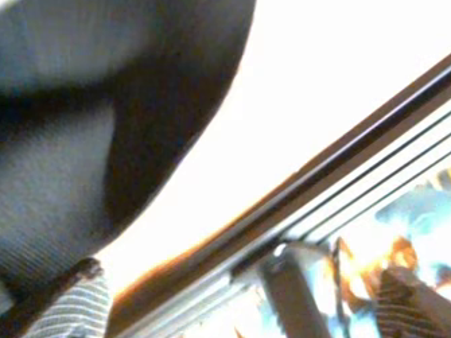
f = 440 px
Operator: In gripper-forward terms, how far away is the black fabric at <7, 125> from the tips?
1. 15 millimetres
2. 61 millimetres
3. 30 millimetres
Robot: 2
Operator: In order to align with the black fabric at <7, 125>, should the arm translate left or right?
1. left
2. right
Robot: 1
